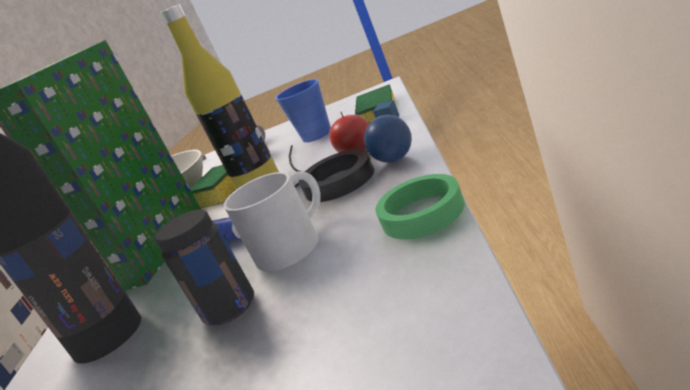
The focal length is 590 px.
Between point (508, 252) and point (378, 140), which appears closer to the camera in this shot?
point (378, 140)

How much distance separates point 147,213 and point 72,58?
0.228 meters

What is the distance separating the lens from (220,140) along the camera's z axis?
888 mm

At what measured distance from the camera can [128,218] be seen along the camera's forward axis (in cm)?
78.7

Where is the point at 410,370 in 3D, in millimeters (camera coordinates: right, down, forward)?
(51, 135, 453)

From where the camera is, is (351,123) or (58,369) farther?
(351,123)

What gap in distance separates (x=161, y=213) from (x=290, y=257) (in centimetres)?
27.8

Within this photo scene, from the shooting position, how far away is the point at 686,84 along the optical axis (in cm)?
57.2

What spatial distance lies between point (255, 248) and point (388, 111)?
39.2cm

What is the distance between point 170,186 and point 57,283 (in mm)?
295

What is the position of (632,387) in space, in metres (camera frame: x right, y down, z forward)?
(0.610, 0.408, 1.242)

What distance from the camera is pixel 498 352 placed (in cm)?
43.3

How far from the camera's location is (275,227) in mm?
658

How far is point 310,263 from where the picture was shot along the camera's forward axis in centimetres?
66.3

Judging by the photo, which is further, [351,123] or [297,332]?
[351,123]

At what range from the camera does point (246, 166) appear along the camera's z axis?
0.904 meters

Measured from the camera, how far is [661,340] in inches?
37.73
